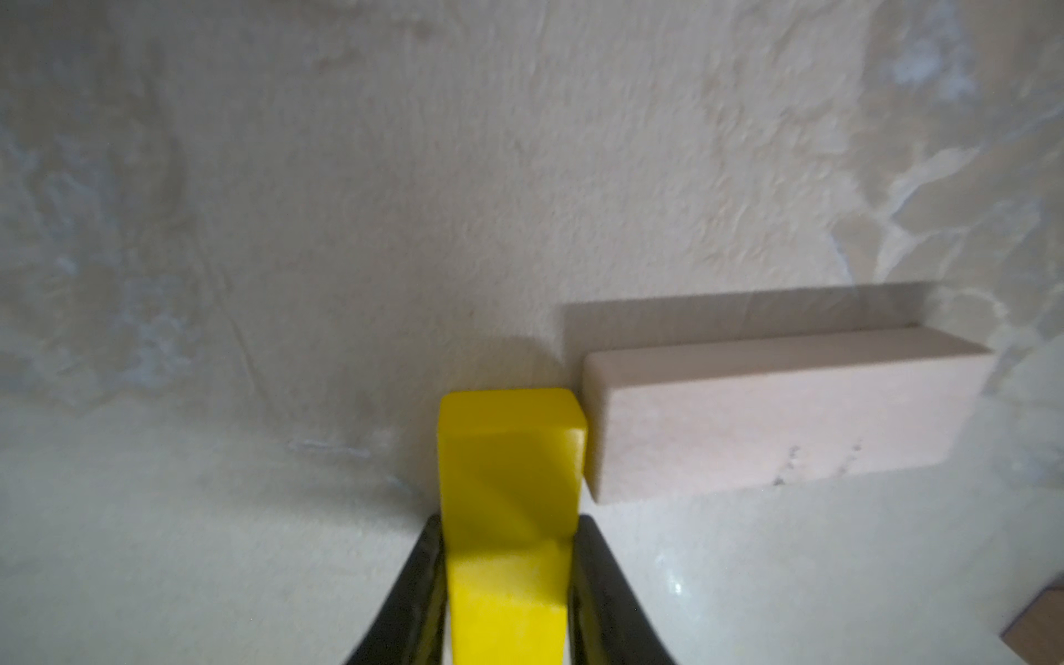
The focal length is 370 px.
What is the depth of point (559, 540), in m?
0.081
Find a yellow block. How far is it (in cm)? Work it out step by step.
Position in the image: (511, 435)
Edge pixels: (443, 526), (576, 526)
Span in pixels = 576 - 443 = 133 px
Physical span ≈ 2.8 cm
Distance from the camera = focal length · physical span / span in pixels = 370 · 2.8 / 133 = 7.8 cm
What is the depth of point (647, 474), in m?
0.081
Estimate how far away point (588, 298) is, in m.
0.080
